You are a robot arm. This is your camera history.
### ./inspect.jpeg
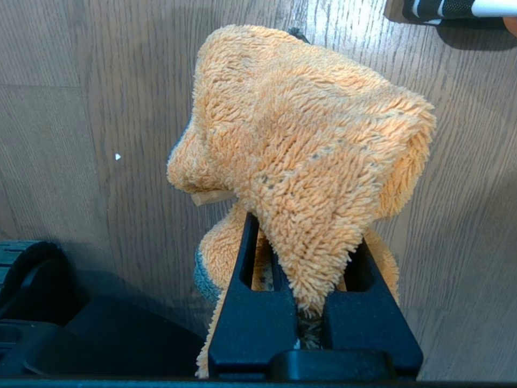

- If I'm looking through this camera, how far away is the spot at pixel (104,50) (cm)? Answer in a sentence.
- Its depth is about 38.2cm.
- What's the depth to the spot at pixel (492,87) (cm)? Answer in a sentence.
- It's about 37.7cm away.
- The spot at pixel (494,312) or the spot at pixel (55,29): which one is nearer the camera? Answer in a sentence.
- The spot at pixel (55,29) is closest.
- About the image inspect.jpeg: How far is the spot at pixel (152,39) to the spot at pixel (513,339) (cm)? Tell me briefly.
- Around 65.1cm, point to point.
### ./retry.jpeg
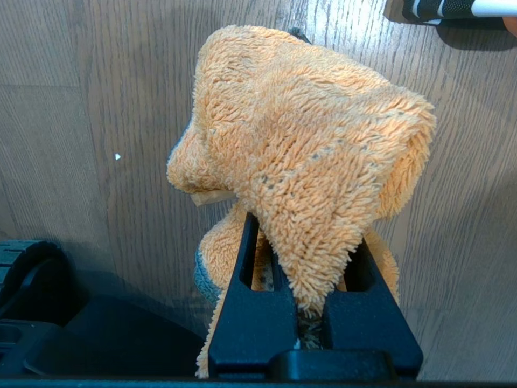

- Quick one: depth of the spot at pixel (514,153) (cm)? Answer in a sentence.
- I'd say 40.6cm.
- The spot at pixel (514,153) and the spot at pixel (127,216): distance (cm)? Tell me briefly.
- Best guess: 48.5cm.
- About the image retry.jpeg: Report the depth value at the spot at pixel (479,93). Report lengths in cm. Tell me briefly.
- 37.9cm.
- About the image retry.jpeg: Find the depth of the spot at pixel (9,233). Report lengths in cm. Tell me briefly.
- About 48.8cm from the camera.
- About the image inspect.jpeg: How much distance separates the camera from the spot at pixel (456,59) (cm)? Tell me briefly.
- 36.6cm or so.
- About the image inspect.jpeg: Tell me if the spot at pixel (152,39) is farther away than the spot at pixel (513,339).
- no
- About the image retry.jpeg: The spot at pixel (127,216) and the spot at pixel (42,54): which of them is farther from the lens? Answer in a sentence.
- The spot at pixel (127,216) is the farther one.
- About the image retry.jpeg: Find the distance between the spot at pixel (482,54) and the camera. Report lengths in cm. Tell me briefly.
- Maybe 36.4cm.
